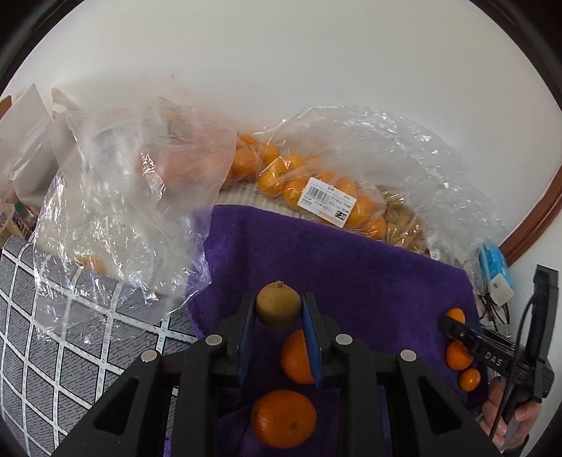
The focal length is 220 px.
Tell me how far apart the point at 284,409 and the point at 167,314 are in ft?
0.331

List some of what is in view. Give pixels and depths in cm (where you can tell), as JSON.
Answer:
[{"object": "purple towel", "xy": [351, 253], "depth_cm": 19.4}, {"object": "grey checked cloth", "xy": [53, 334]}, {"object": "small yellow-green fruit", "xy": [278, 305], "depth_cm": 10.5}]

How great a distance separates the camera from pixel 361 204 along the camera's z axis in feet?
0.783

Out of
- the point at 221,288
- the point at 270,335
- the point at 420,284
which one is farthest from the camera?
the point at 420,284

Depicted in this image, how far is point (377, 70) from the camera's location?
0.622 ft

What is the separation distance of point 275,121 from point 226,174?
14.4cm

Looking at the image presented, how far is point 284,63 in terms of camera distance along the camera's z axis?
201 mm

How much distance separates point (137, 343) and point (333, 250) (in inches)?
6.99

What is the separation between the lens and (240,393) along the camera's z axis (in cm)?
10.9

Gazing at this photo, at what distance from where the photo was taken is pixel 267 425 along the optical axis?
8.8cm

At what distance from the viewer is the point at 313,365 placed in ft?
0.250

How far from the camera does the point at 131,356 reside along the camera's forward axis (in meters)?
0.109

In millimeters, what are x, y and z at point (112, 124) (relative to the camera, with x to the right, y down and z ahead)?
(-152, -110, 131)

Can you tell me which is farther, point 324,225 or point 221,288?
point 324,225

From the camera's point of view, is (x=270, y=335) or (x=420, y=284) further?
(x=420, y=284)

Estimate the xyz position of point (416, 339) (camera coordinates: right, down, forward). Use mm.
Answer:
(148, 102, 179)

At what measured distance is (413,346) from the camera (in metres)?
0.174

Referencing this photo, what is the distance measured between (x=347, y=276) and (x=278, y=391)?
12.5 cm
